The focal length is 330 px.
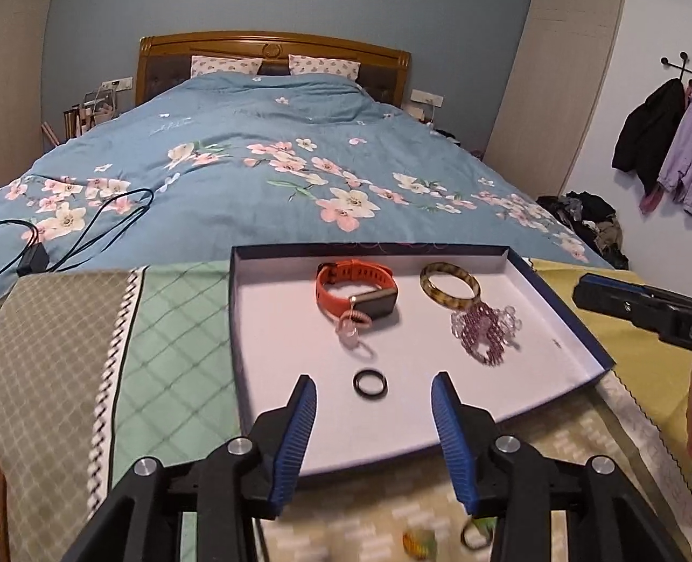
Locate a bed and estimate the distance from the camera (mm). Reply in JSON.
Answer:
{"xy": [261, 155], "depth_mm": 649}

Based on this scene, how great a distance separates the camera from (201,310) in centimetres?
24.0

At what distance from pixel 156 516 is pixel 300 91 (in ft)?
6.222

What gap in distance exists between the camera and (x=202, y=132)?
2.545 feet

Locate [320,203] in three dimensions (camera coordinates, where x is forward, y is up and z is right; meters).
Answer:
(0.531, 0.126, -0.042)

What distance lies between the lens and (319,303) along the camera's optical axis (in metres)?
0.267

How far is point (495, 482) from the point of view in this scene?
0.062 meters

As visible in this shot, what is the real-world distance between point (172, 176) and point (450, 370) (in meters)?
0.625

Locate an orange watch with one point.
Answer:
(353, 287)

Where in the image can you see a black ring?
[356, 381]

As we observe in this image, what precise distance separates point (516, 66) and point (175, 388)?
2.915m

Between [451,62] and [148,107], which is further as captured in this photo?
[451,62]

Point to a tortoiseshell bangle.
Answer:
[449,283]

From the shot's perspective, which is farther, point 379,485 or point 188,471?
point 379,485

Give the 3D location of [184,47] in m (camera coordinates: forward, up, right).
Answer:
(1.526, 1.481, -1.054)

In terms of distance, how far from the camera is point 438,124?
7.580ft

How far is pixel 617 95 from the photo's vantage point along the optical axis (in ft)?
3.948

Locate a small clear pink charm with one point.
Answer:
[350, 330]

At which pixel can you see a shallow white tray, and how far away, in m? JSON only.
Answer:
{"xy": [283, 339], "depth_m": 0.232}

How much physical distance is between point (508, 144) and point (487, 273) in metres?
2.415

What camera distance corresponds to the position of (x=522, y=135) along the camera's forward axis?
81.04 inches

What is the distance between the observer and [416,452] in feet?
0.496

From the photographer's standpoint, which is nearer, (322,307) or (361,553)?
(361,553)
